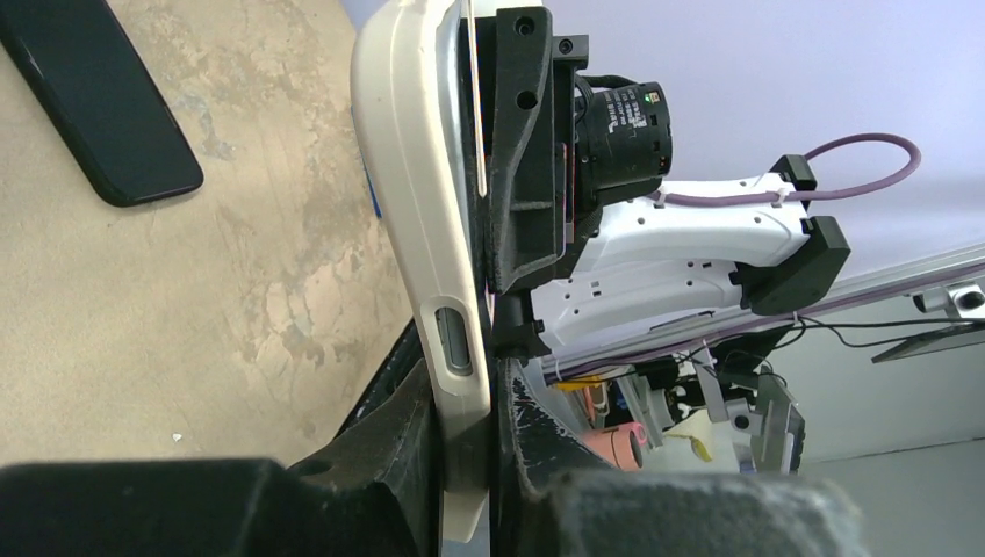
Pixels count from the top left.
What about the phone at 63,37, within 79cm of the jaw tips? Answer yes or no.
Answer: Yes.
